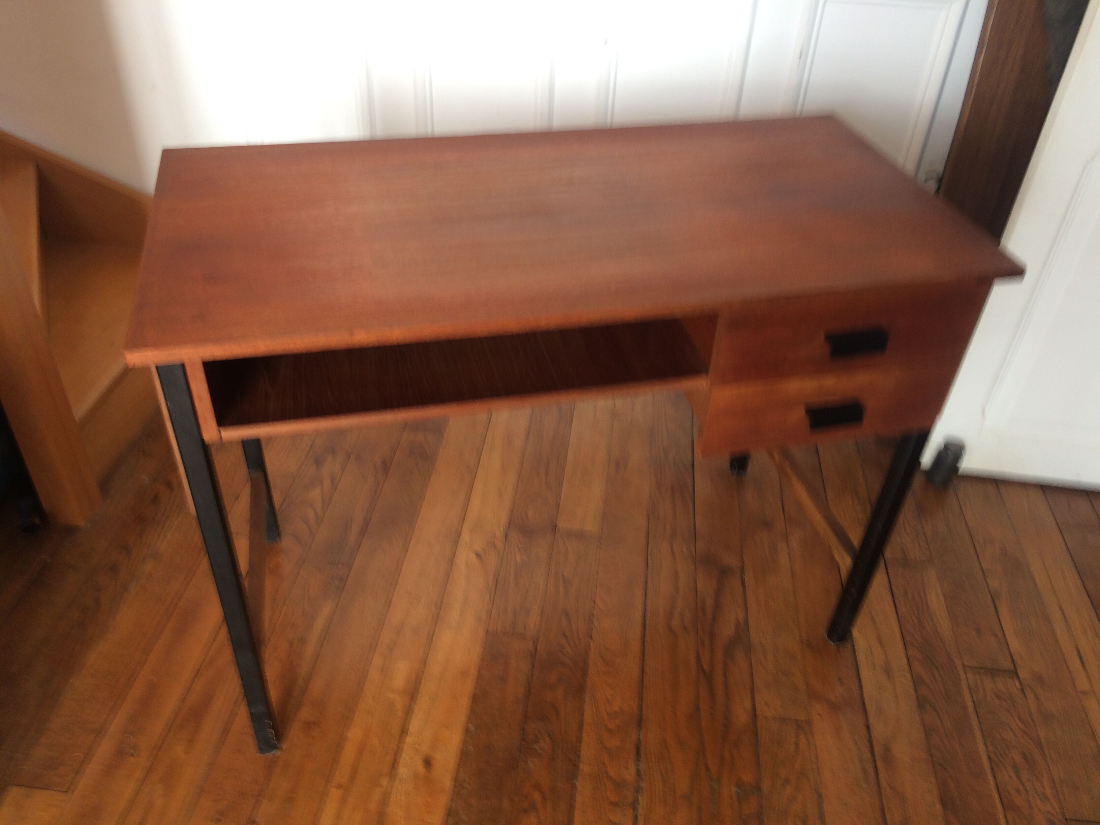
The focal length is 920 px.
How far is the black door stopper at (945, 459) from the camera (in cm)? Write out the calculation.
Edges: (960, 439), (934, 485)
True size ≈ 11.0 cm
Apparent size = √((960 - 934)² + (485 - 439)²) = 53 px
Depth = focal length · true size / apparent size = 920 · 11.0 / 53 = 190.9 cm
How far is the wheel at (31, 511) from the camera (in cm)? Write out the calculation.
Edges: (27, 494), (32, 532)
True size ≈ 7.2 cm
Apparent size = √((32 - 27)² + (532 - 494)²) = 38 px
Depth = focal length · true size / apparent size = 920 · 7.2 / 38 = 174.3 cm
